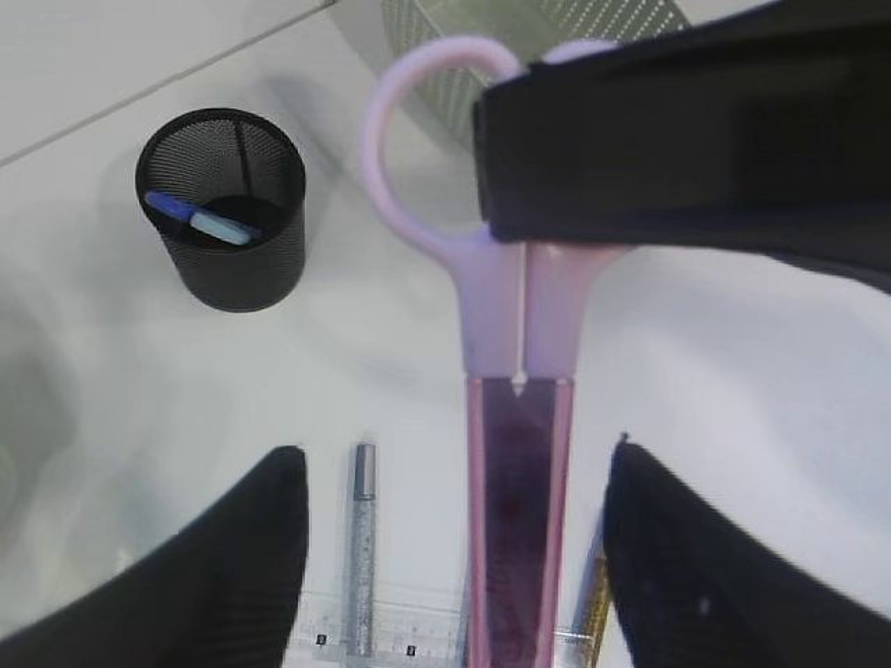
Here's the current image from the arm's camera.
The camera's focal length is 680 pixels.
Camera view: the blue pen near (201,219) left or right of the gripper?
left

Work out how far the blue pen near (201,219) is from the camera's viewpoint.
335 millimetres

